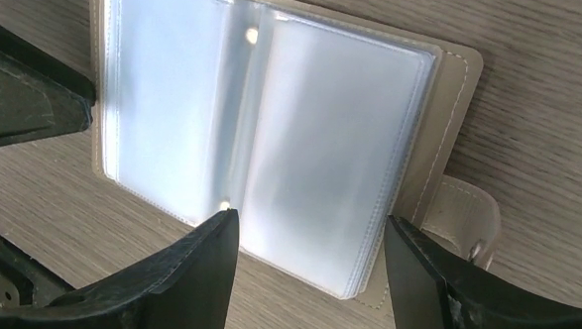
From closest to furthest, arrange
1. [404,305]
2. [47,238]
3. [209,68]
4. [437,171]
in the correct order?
[404,305] < [437,171] < [209,68] < [47,238]

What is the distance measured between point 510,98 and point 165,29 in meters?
0.126

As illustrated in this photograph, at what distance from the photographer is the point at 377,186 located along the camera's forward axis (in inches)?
5.77

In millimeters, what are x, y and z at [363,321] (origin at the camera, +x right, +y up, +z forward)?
(30, -66, 175)

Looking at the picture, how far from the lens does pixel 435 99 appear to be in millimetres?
136

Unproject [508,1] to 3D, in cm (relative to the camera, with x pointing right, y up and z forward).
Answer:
(6.2, 4.7, 12.0)

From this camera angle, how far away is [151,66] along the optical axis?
17.8 cm

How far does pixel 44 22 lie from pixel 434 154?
0.626 feet

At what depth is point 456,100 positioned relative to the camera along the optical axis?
0.436 feet

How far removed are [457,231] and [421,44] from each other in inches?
2.53

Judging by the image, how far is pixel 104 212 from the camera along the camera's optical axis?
23.3 cm

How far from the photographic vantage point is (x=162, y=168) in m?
0.191

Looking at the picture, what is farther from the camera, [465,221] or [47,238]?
[47,238]

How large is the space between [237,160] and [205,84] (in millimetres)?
31

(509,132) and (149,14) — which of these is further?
(149,14)

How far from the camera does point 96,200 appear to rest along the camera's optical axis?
0.233 meters

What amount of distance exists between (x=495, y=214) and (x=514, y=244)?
12 mm

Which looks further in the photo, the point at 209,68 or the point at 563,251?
the point at 209,68

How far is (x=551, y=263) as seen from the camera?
13.4cm

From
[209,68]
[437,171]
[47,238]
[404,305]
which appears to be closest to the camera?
[404,305]

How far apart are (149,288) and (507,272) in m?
0.117

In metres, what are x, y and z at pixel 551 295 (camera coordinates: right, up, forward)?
(0.087, -0.044, 0.136)

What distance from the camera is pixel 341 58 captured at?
14.0cm
